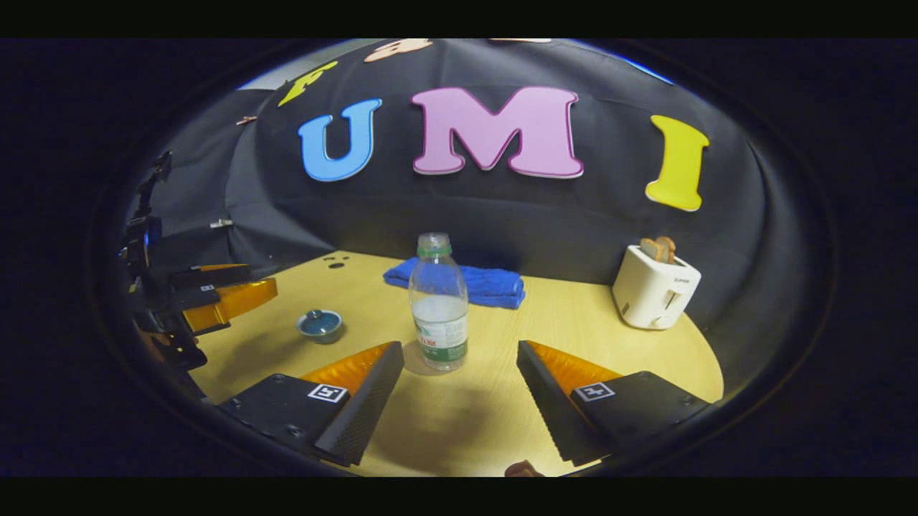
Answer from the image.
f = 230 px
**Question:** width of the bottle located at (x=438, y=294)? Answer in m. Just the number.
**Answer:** 0.061

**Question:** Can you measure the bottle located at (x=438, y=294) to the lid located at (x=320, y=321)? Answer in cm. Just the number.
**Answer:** 23.8

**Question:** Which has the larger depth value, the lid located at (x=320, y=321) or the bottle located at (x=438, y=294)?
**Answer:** lid

